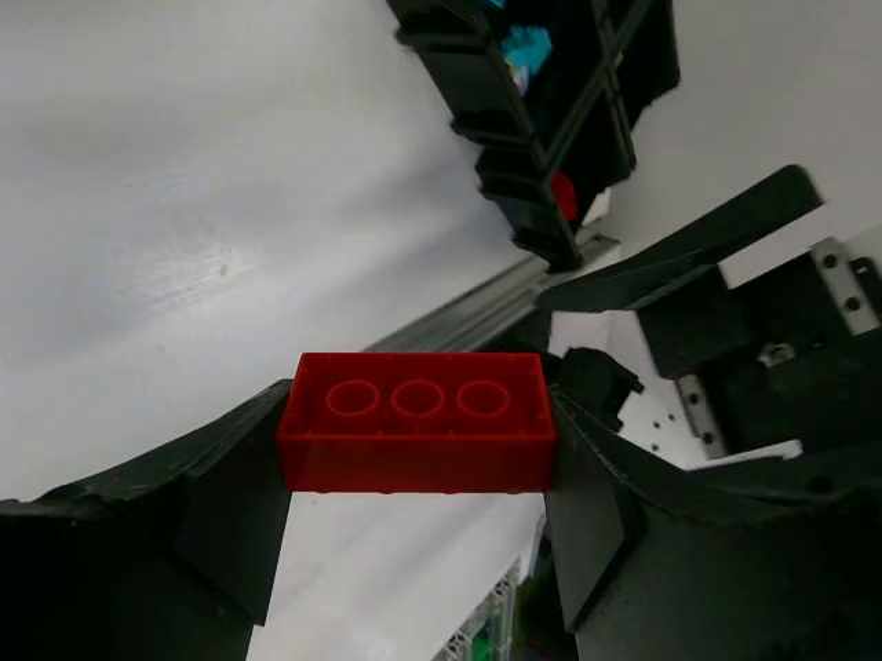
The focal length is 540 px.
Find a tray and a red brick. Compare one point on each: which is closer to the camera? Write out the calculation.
Tray: pixel (496, 124), depth ≈ 40.4 cm
Red brick: pixel (415, 420), depth ≈ 12.2 cm
Depths: 12.2 < 40.4
Answer: red brick
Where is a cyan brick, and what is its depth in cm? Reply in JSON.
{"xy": [525, 48], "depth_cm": 42.7}
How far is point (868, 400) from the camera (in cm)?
21.3
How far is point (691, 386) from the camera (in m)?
0.274
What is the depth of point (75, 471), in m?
0.300
